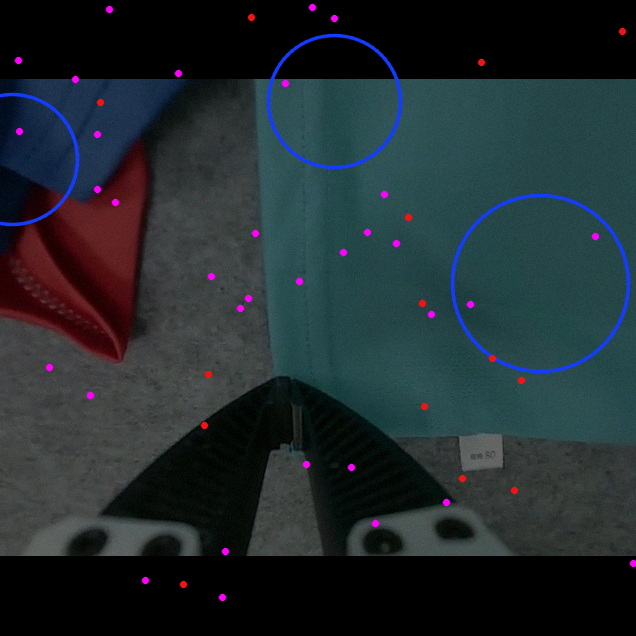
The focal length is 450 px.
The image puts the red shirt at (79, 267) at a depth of 14 cm.
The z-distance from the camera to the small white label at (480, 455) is 17 cm.
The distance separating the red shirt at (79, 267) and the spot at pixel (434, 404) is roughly 12 cm.
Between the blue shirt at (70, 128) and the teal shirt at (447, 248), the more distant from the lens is the teal shirt.
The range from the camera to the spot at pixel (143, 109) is 10 cm.
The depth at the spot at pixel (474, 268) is 14 cm.
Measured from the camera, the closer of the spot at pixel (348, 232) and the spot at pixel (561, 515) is the spot at pixel (348, 232).
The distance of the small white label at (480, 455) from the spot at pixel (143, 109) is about 16 cm.
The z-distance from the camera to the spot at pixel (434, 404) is 15 cm.
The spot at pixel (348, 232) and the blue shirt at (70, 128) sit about 7 cm from each other.
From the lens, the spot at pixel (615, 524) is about 19 cm away.
